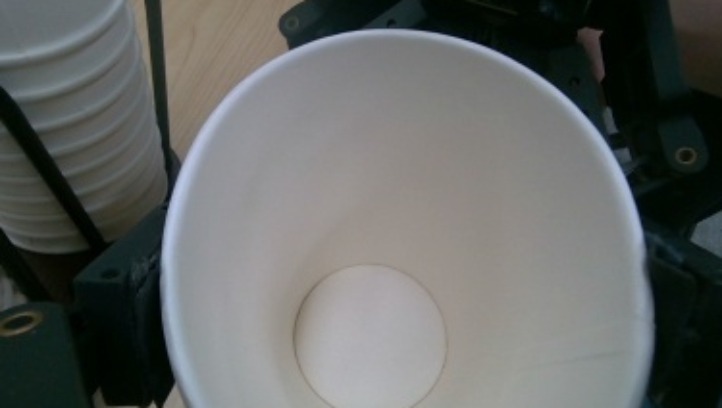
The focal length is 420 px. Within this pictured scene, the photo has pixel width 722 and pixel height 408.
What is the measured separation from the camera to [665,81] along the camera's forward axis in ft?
0.389

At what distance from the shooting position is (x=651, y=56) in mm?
120

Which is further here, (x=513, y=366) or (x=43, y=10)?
(x=43, y=10)

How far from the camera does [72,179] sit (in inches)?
6.46

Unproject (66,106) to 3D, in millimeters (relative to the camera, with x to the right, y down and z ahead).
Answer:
(-102, -34, 140)

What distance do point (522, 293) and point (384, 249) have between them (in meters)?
0.042

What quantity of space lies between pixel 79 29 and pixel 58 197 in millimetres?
69

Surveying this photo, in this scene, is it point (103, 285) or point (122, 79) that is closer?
point (103, 285)

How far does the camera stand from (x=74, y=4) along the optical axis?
123 mm

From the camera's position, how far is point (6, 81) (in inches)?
4.82

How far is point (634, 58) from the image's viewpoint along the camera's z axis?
127 mm

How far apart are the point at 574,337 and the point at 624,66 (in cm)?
9.4

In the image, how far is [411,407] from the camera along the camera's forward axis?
0.115 metres

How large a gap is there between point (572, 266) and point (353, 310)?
66 mm

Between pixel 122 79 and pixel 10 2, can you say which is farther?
pixel 122 79

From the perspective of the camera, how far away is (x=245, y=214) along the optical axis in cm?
8.6

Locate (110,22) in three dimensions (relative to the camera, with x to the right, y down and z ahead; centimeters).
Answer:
(-8.6, -6.2, 13.9)
